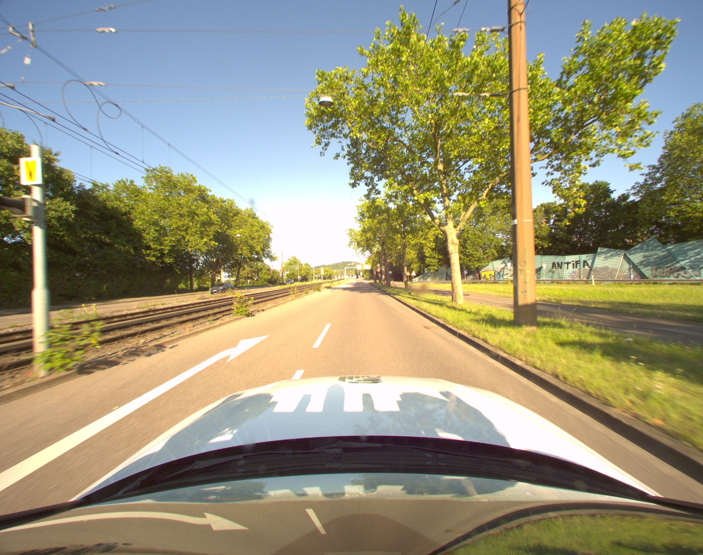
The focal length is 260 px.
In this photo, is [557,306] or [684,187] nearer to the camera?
[557,306]

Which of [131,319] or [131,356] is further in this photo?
[131,319]

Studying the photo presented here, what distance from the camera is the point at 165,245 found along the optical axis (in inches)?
1353

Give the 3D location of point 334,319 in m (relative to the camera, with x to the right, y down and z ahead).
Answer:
(-0.80, 1.58, 9.57)

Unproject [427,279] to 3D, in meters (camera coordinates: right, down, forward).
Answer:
(17.45, 0.89, 64.44)

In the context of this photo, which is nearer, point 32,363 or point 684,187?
point 32,363

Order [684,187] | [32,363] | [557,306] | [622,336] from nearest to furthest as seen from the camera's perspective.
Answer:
[32,363], [622,336], [557,306], [684,187]

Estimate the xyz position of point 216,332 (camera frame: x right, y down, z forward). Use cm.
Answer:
(-405, 160, 760)

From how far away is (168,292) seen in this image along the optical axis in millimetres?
38004

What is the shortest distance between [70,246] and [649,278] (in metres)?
60.2

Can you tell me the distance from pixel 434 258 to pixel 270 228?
4096 cm

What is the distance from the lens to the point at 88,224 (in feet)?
92.1

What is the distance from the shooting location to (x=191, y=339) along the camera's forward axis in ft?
21.9

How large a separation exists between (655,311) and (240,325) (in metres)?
14.7

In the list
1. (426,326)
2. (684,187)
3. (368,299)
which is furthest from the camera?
(684,187)

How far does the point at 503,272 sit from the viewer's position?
4669 cm

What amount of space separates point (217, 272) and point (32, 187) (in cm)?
6183

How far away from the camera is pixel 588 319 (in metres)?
8.63

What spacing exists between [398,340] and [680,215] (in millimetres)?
39869

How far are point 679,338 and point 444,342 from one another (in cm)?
531

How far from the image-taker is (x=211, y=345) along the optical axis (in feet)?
20.2

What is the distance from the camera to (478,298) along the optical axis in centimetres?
1668

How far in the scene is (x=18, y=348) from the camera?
6.00 metres
